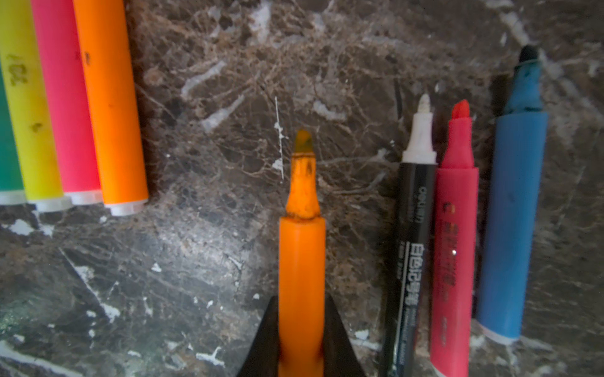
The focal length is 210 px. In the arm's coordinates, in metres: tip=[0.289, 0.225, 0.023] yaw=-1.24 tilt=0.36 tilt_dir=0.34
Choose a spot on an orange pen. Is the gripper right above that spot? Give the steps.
Orange pen: at (303, 224)
Going straight down, the gripper lands at: (302, 308)
Offset right in the image ≈ 0.000 m
Offset up in the image ≈ 0.042 m
Image right, in the arm's axes = (cos(yaw), sin(yaw)) = (cos(-1.24), sin(-1.24)) = (0.325, -0.946)
Image up, in the arm's axes = (-sin(yaw), cos(yaw)) = (0.946, 0.325)
Move = offset right × image right + offset up × image up = 0.000 × (0.325, -0.946) + 0.042 × (0.946, 0.325) = (0.040, 0.014) m
New position = tip + move = (0.289, 0.225) + (0.040, 0.014) = (0.329, 0.239) m
Distance to move = √(0.040² + 0.014²) = 0.042 m
Lined up (within 0.02 m)? 0.042 ≥ 0.02, so no
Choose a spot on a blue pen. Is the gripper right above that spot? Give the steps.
Blue pen: at (523, 122)
Going straight down, the gripper lands at: (302, 308)
Offset right in the image ≈ 0.090 m
Offset up in the image ≈ 0.076 m
Image right, in the arm's axes = (cos(yaw), sin(yaw)) = (cos(-1.24), sin(-1.24)) = (0.325, -0.946)
Image up, in the arm's axes = (-sin(yaw), cos(yaw)) = (0.946, 0.325)
Move = offset right × image right + offset up × image up = 0.090 × (0.325, -0.946) + 0.076 × (0.946, 0.325) = (0.101, -0.060) m
New position = tip + move = (0.289, 0.225) + (0.101, -0.060) = (0.390, 0.165) m
Distance to move = √(0.101² + (-0.060)²) = 0.117 m
Lined up (within 0.02 m)? 0.117 ≥ 0.02, so no
